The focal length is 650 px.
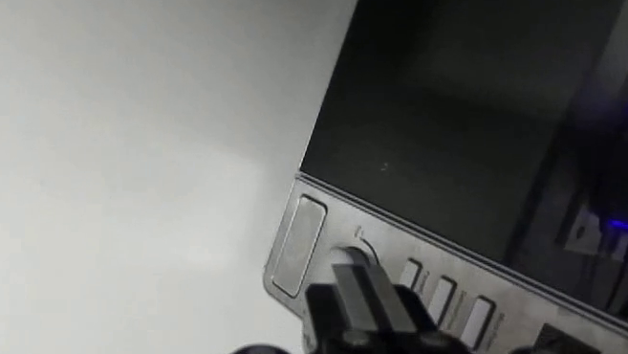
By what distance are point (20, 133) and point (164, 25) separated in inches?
3.72

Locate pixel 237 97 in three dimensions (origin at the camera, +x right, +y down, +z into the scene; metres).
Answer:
(-0.046, -0.047, 0.387)

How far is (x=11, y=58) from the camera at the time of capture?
30.3 centimetres

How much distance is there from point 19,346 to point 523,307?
26.2cm

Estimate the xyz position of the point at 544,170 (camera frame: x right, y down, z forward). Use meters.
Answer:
(0.096, -0.002, 0.294)

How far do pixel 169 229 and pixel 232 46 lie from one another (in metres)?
0.112

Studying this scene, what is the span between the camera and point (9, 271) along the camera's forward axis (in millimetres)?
329

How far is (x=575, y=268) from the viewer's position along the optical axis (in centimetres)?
27.4

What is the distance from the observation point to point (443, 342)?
0.129m

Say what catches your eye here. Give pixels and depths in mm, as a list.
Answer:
- wide button (299,244): 395 mm

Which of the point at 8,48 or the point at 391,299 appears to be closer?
the point at 391,299

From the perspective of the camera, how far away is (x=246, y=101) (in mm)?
391

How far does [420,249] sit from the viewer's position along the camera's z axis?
12.90 inches

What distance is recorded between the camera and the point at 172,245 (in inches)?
15.27

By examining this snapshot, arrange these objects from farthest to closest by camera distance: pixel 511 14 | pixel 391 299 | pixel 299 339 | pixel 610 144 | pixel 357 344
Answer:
pixel 299 339 > pixel 511 14 > pixel 610 144 > pixel 391 299 > pixel 357 344

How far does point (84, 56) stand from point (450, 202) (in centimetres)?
19.4

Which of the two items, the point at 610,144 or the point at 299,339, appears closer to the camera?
the point at 610,144

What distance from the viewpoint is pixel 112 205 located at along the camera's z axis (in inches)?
14.02
